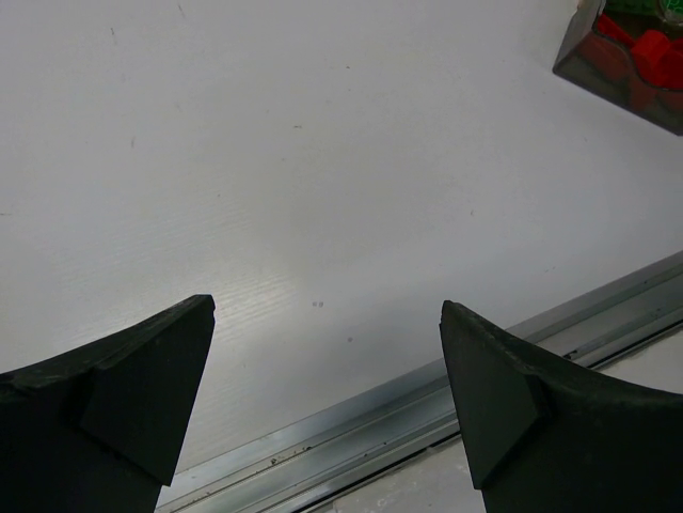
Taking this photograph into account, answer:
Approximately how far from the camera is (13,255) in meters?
0.334

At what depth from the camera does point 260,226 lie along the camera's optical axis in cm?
36.2

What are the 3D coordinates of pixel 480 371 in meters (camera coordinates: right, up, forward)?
(0.035, -0.028, 0.105)

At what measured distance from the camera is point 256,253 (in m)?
0.358

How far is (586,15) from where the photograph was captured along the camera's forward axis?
0.387m

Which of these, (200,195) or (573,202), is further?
(573,202)

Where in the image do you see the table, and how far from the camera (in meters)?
[321, 160], 0.377 meters

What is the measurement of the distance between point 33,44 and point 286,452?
0.412 metres

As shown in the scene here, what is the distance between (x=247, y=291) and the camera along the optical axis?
0.353 metres

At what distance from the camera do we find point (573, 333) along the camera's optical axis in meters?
0.391

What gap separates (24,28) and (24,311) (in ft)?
0.807

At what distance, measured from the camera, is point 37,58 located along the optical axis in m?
0.360

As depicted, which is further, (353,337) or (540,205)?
(540,205)

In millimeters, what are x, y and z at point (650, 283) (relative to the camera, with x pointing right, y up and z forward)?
(301, -23, 404)

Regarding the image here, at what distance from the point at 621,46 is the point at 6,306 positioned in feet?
1.829

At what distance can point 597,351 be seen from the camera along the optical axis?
0.393m

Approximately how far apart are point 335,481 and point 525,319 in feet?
0.719

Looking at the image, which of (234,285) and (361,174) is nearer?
(234,285)
